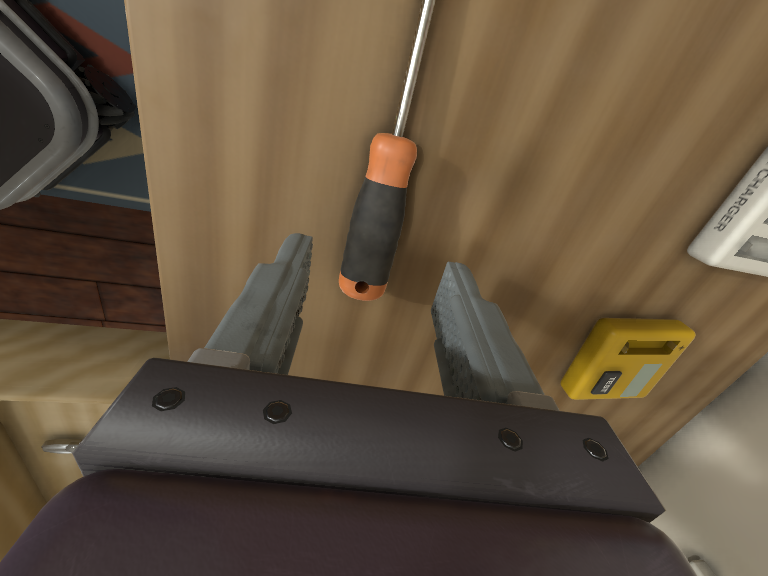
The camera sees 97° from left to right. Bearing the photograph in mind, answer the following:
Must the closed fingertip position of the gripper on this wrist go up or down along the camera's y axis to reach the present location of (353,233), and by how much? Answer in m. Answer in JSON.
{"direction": "up", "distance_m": 0.027}

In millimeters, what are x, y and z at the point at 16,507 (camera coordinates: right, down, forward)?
(-577, 345, 529)

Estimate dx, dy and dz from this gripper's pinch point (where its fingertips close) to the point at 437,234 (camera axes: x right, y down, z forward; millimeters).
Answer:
(41, -32, 81)

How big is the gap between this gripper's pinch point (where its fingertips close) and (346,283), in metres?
0.063

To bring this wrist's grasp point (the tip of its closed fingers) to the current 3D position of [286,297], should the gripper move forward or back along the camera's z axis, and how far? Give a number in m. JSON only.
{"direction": "back", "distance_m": 0.051}

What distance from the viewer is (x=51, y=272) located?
3.531 ft

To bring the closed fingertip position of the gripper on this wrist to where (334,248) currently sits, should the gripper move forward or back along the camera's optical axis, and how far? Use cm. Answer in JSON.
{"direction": "forward", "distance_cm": 7.6}

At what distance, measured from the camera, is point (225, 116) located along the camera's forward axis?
178 millimetres

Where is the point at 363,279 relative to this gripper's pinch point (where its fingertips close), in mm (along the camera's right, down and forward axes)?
(-9, 0, 56)

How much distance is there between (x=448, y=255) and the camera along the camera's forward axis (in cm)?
24.5

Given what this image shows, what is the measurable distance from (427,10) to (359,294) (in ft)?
0.491

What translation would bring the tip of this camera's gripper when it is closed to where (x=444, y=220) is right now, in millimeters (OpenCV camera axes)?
(45, -40, 76)

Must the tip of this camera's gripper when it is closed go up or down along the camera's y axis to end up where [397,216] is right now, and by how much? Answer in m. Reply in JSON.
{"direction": "up", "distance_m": 0.035}

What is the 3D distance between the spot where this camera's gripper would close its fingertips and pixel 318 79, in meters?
0.109

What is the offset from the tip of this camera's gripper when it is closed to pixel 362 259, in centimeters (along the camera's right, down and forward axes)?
(-0.9, -1.2, 5.0)

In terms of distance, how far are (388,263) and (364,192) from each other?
4.5cm

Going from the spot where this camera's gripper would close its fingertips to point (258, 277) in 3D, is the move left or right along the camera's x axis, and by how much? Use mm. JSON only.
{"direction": "left", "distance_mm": 36}

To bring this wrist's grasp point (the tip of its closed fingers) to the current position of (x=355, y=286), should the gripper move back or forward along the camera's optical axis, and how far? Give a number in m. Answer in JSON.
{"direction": "forward", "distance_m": 0.062}

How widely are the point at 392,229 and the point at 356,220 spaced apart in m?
0.022

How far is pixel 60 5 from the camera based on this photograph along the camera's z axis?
0.744 meters
